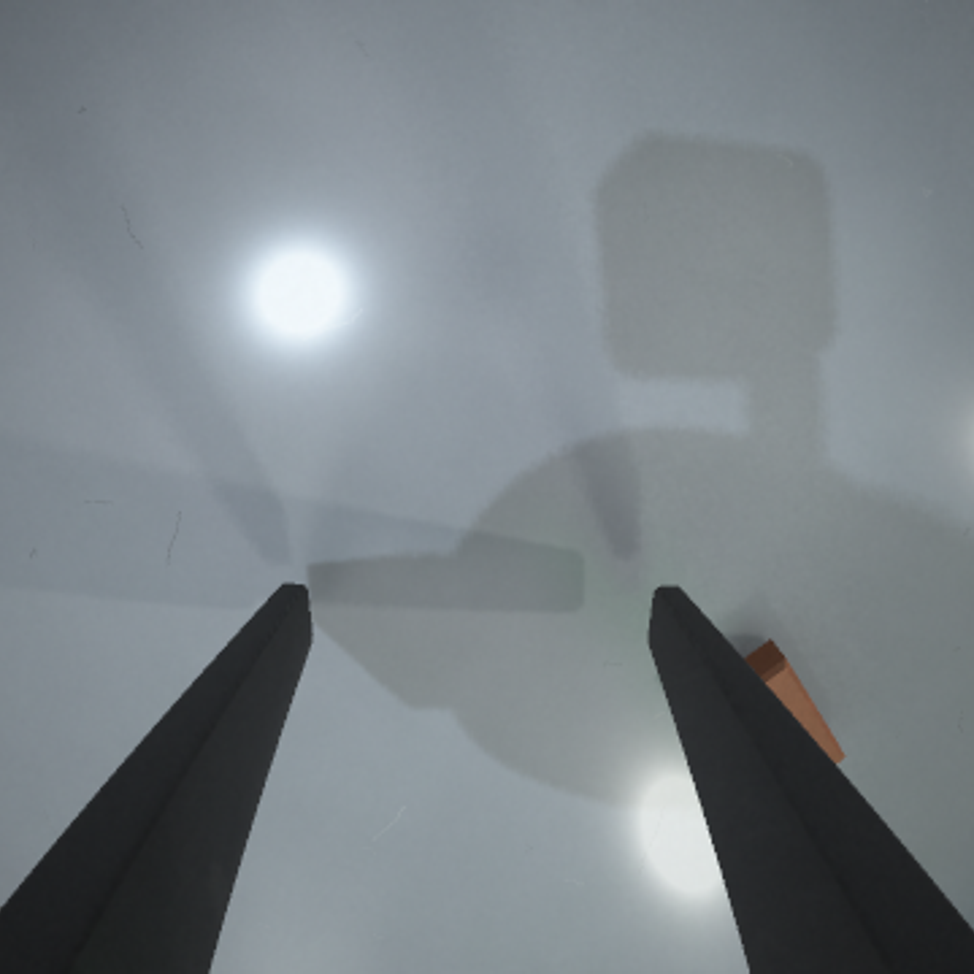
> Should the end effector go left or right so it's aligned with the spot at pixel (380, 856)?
Left
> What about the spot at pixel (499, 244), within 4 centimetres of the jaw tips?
No
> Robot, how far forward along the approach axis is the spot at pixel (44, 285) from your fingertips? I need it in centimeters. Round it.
1 centimetre
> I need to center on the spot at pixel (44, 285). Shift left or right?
Left
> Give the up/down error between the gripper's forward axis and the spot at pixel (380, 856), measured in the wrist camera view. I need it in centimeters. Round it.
9 centimetres down
